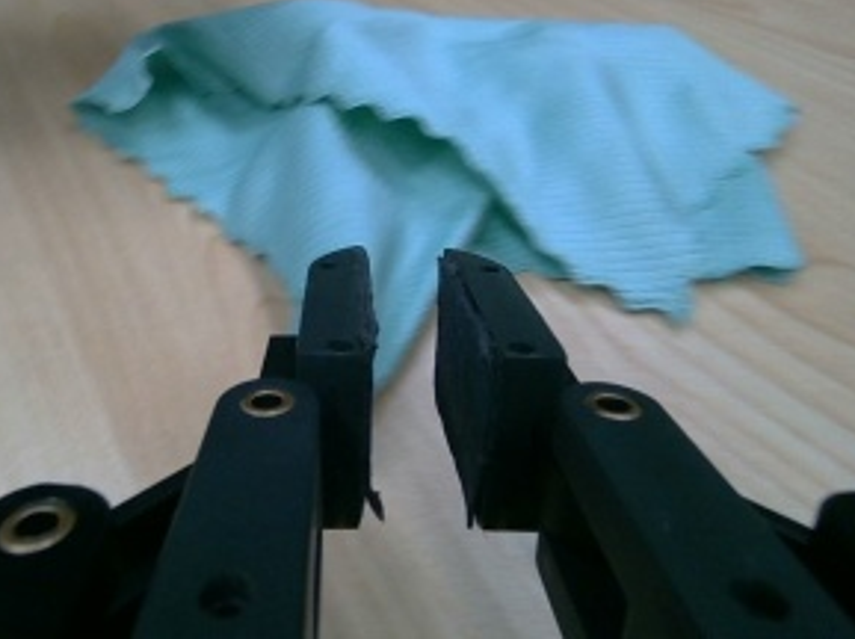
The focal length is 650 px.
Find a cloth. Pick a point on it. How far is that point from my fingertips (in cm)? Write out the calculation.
Where the fingertips would meet: at (401, 321), depth ≈ 11.2 cm
Cloth: at (545, 143), depth ≈ 20.1 cm
Forward = object depth - fingertip depth = 20.1 - 11.2 = 8.9 cm
Right of the fingertips ≈ 5.2 cm
Down from the fingertips ≈ -5.0 cm
Distance = √(forward² + right² + down²) = √(8.9² + 5.2² + (-5.0)²) = 11.5 cm
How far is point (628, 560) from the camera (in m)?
0.052
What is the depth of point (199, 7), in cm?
28.3
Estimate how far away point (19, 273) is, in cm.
18.4
